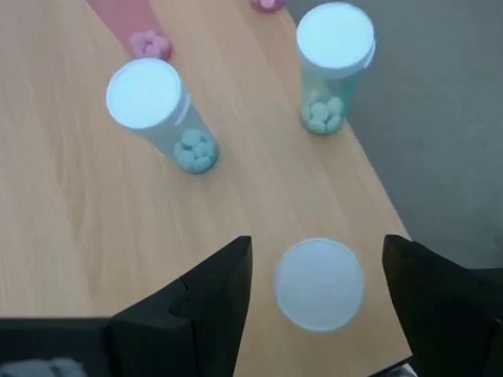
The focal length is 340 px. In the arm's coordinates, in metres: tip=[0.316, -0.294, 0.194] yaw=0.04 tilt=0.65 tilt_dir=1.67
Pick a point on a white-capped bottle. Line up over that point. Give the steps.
White-capped bottle: at (319, 283)
Going straight down, the gripper lands at: (317, 248)
Error right in the picture: about 0.001 m
Error up in the picture: about -0.011 m
Picture right, in the arm's axes = (cos(yaw), sin(yaw)) = (cos(0.04), sin(0.04)) = (0.999, 0.040)
Picture up, in the arm's axes = (-sin(yaw), cos(yaw)) = (-0.040, 0.999)
Move = error right * picture right + error up * picture up = 0.001 * (0.999, 0.040) + (-0.011) * (-0.040, 0.999) = (0.001, -0.011) m
New position = tip + move = (0.316, -0.294) + (0.001, -0.011) = (0.317, -0.305) m
Distance to move = sqrt(0.001^2 + (-0.011)^2) = 0.011 m
Already lined up (within 0.02 m)? 0.011 < 0.02, so yes
